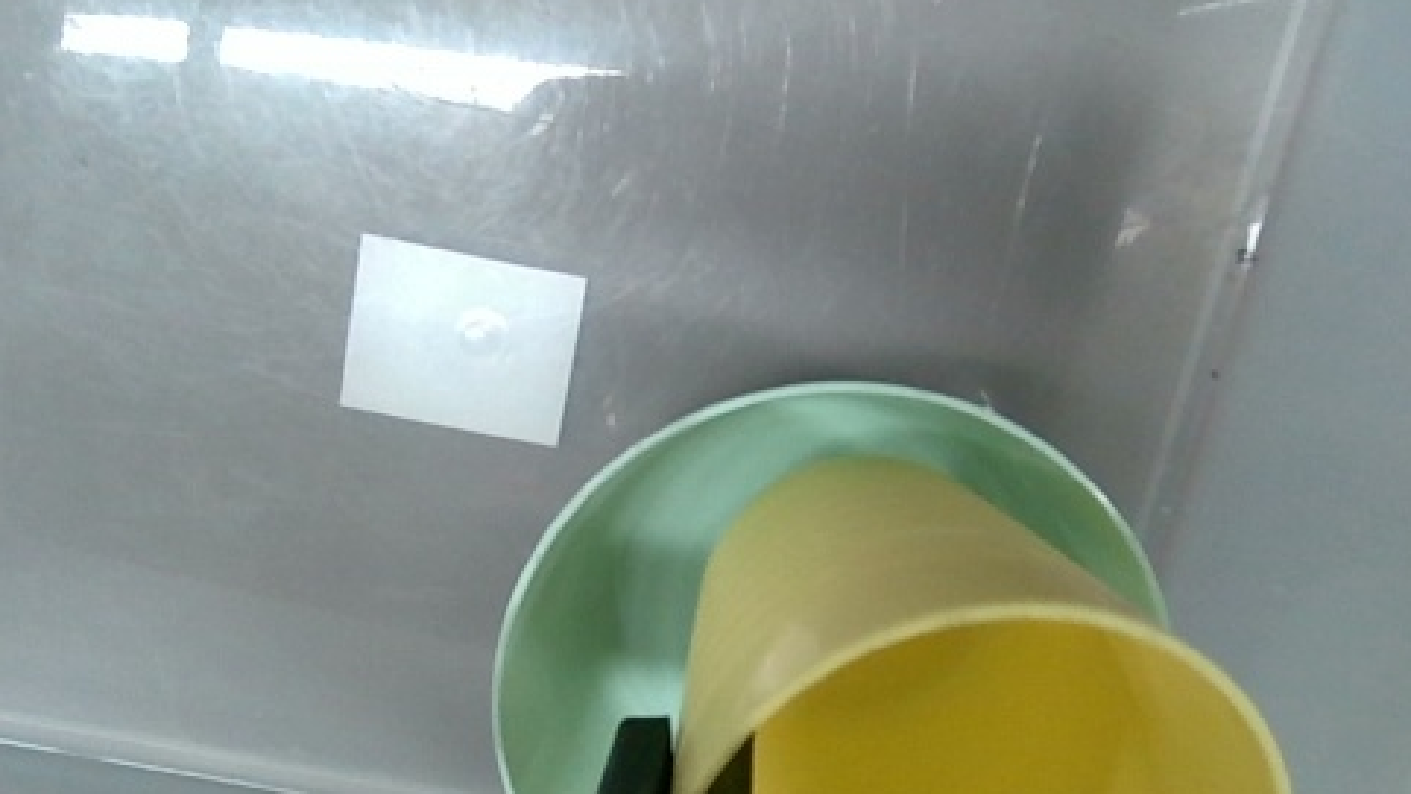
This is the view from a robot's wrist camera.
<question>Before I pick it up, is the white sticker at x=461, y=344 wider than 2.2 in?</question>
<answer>nope</answer>
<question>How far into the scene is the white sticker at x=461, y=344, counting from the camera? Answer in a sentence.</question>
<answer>Looking through the camera, the white sticker at x=461, y=344 is about 0.228 m away.</answer>
